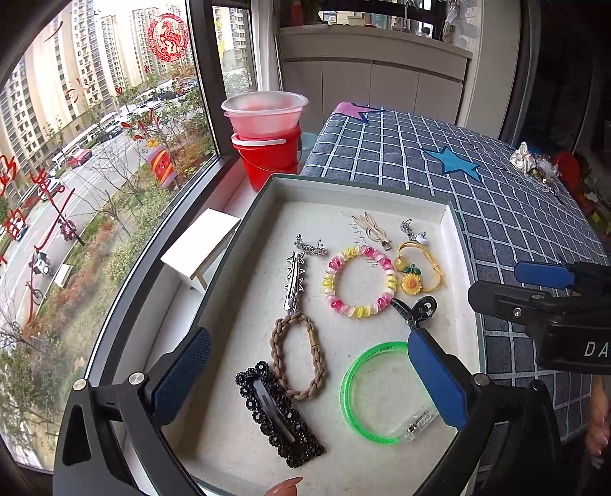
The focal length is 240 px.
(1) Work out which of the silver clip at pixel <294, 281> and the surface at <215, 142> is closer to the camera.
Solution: The silver clip at pixel <294, 281>
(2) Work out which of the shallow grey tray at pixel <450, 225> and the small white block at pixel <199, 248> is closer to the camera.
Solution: The shallow grey tray
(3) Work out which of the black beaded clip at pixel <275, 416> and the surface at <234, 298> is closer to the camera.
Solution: The black beaded clip at pixel <275, 416>
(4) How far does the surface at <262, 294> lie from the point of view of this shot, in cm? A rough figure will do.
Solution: 20 cm
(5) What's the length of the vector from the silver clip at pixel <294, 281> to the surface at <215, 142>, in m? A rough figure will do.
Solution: 1.18 m
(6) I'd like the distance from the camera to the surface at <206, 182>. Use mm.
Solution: 988 mm
